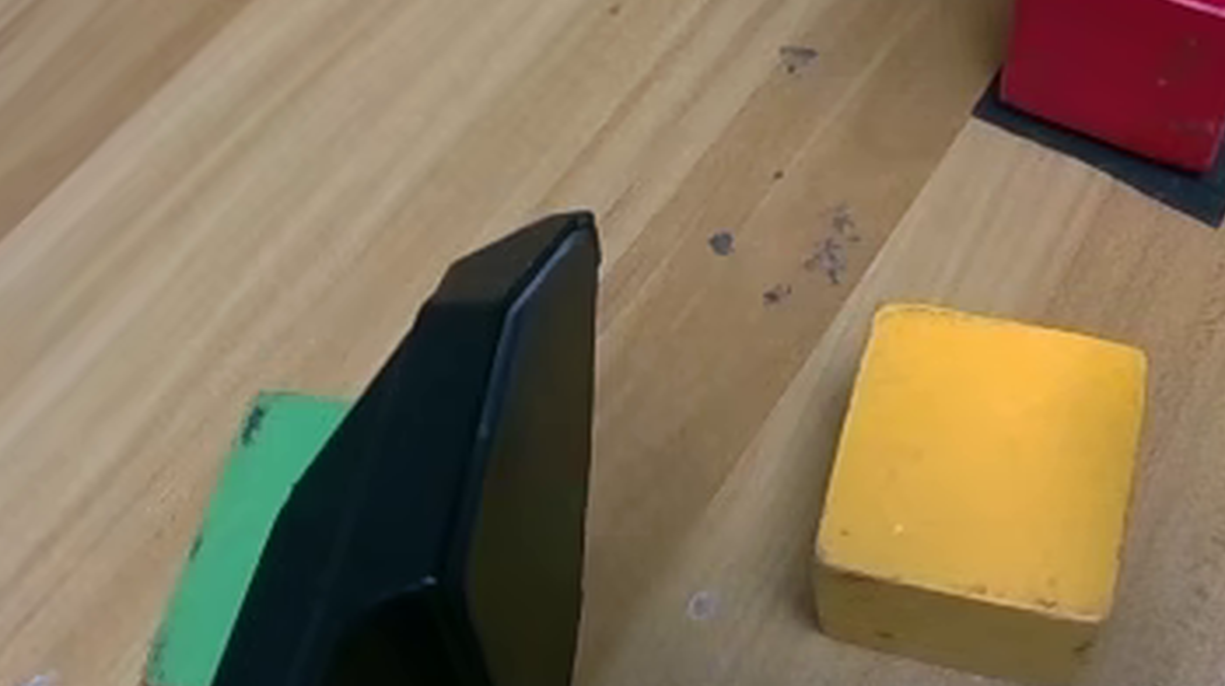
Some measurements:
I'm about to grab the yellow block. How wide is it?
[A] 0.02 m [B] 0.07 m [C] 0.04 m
C

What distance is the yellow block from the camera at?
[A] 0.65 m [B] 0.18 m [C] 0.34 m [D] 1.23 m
B

